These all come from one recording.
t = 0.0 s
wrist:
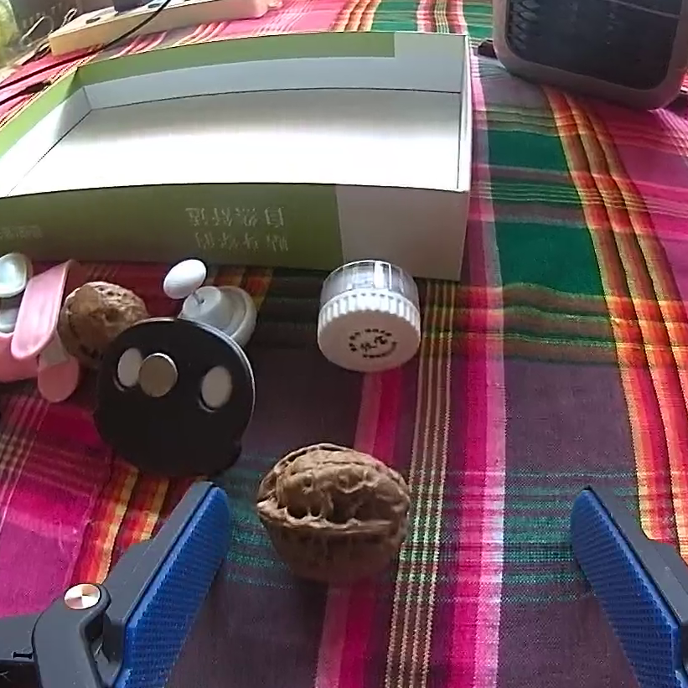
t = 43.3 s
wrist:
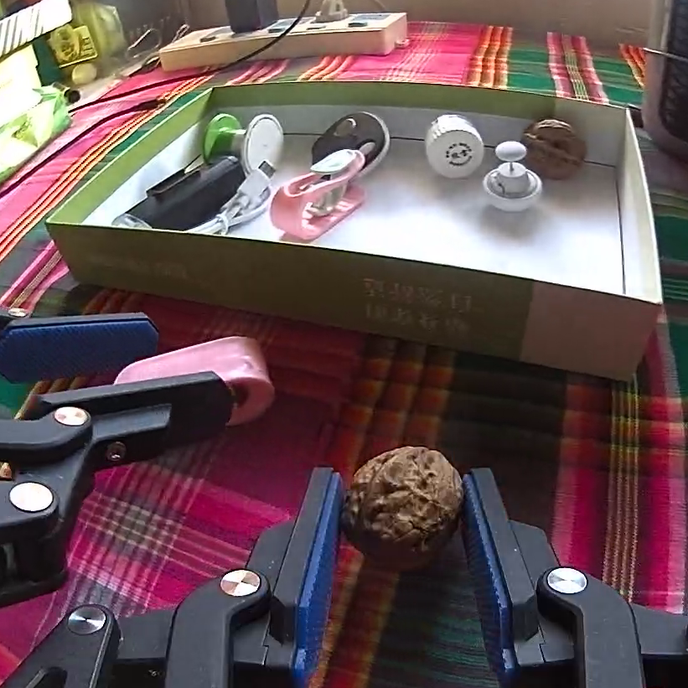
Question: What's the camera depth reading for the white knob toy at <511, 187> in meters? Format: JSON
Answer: {"answer_m": 0.205}

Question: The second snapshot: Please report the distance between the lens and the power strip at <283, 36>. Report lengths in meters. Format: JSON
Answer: {"answer_m": 0.398}

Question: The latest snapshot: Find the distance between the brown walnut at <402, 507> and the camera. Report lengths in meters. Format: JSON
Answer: {"answer_m": 0.106}

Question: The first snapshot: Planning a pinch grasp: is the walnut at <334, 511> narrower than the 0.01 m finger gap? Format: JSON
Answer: {"answer": false}

